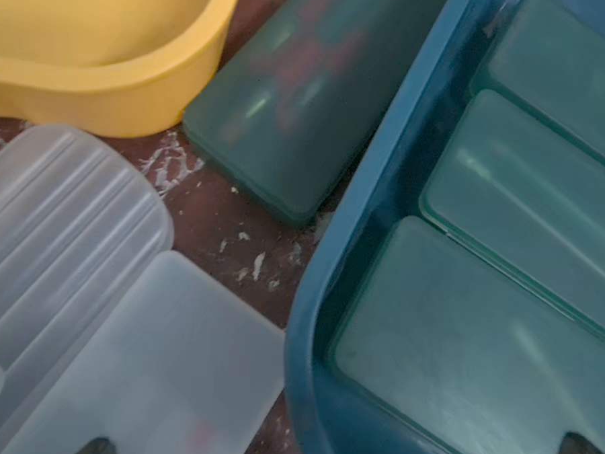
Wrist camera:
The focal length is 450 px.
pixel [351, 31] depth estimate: 218 mm
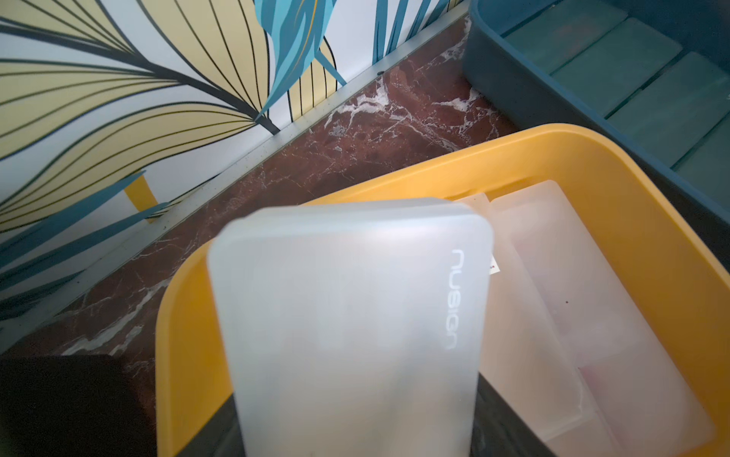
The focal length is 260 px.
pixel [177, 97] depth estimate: 222 mm
